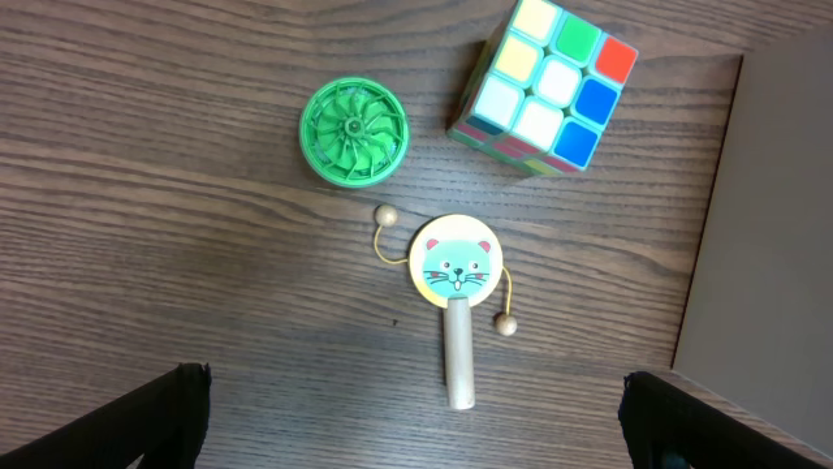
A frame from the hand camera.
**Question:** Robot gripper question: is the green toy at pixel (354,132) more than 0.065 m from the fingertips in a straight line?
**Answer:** yes

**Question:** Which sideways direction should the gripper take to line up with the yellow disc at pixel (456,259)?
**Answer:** right

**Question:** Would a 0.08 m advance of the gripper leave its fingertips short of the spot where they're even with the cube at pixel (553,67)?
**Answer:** yes

